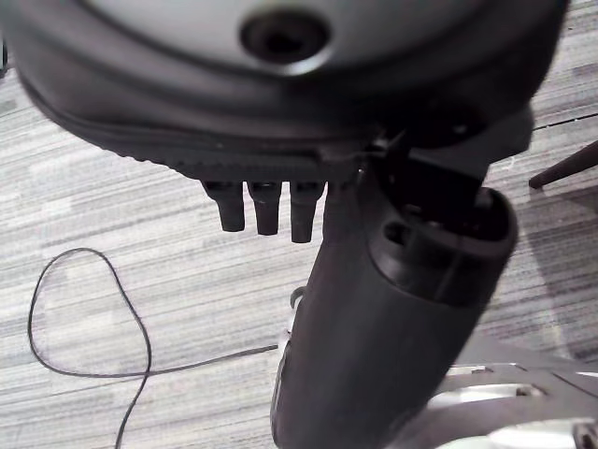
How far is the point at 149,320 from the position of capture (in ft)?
2.068

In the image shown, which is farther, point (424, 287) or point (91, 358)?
point (91, 358)

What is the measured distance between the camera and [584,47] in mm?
616

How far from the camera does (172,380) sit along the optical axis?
60.3 cm

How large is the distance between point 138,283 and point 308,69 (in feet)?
2.337

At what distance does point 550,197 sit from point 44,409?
1178mm

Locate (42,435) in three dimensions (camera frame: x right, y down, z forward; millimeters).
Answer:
(-570, 449, 606)

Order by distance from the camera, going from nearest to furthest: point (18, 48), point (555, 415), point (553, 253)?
point (18, 48), point (555, 415), point (553, 253)

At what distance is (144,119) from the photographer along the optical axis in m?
0.068

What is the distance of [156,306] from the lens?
0.635 meters

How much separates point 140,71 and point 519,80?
0.087 metres

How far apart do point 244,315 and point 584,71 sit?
921 millimetres

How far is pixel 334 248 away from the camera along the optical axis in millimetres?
81

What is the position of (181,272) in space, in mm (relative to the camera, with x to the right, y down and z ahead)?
(-270, 92, 643)

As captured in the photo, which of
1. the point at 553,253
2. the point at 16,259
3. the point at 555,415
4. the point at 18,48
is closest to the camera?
the point at 18,48

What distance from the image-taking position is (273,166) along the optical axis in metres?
0.062

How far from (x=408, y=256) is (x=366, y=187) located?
0.104 ft

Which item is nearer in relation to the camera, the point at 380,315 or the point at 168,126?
the point at 168,126

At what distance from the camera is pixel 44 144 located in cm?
74.4

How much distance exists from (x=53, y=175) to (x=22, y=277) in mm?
264

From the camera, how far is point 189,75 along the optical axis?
0.061 m

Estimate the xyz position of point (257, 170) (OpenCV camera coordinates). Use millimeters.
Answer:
(-10, -14, 64)

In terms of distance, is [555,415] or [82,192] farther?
[82,192]
